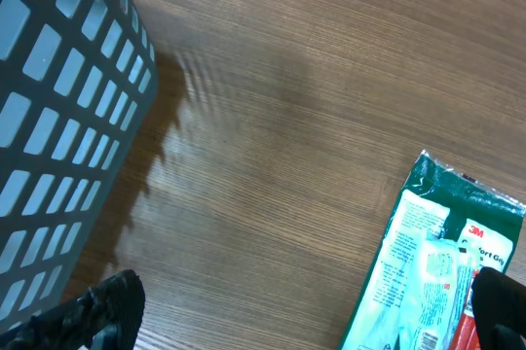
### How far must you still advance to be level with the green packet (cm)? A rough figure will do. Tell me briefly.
It's 21 cm.

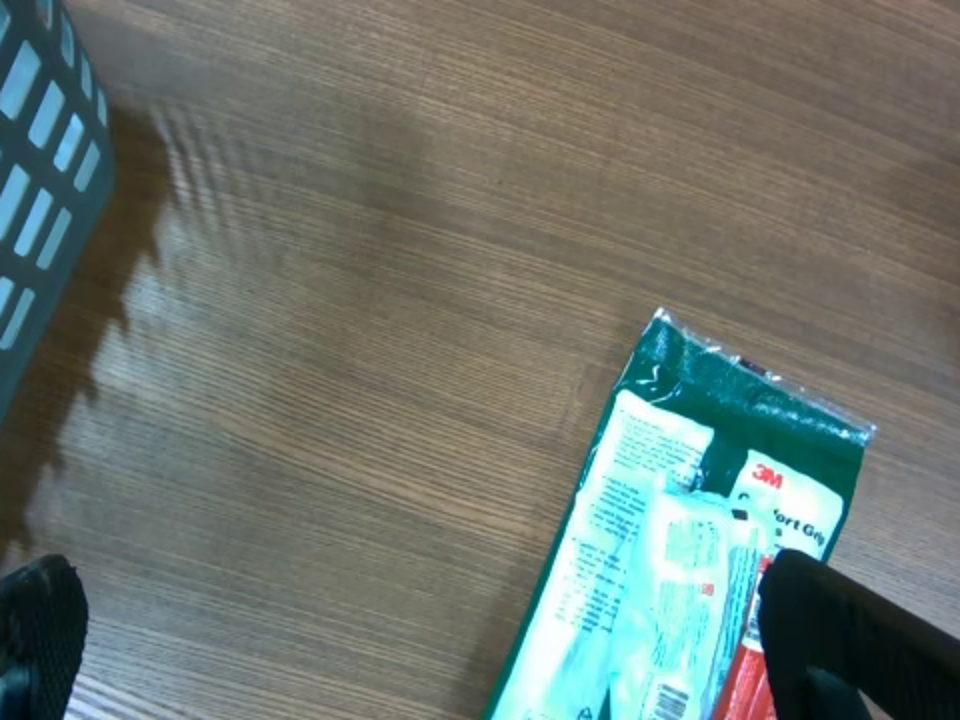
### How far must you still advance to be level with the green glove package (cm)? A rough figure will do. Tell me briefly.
It's 19 cm.

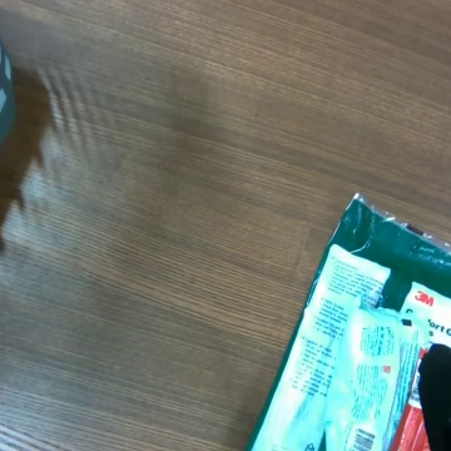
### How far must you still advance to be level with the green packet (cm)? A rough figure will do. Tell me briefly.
It's 20 cm.

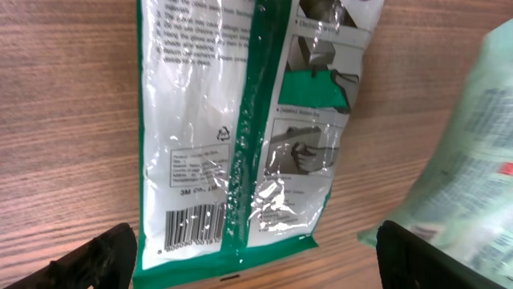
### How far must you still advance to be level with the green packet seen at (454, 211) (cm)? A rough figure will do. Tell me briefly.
It's 2 cm.

